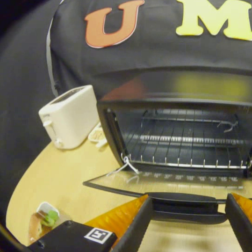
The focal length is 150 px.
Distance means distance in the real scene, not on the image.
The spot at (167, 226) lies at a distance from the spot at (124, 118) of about 26 centimeters.
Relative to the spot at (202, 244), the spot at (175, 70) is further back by 44 centimeters.
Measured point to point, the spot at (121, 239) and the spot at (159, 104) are 20 centimeters apart.
